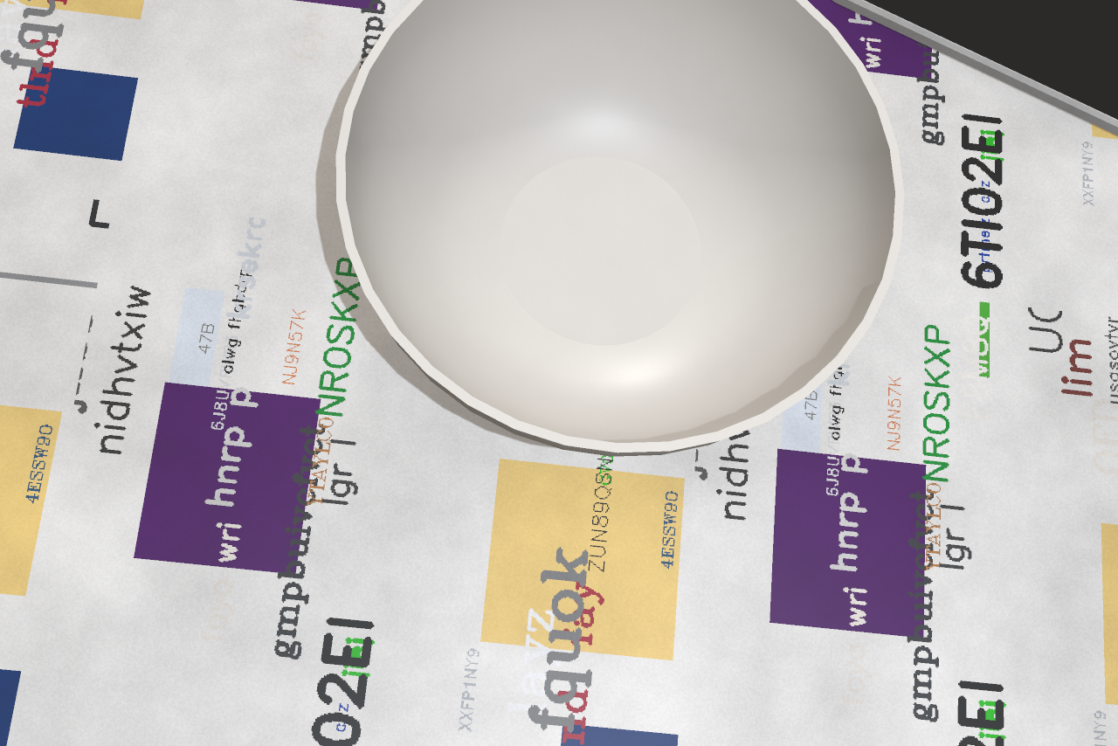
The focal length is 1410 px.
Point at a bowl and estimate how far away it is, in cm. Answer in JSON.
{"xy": [620, 210], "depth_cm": 52.1}
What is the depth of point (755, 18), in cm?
49.4
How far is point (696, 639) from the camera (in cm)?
48.2
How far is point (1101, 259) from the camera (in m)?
0.536
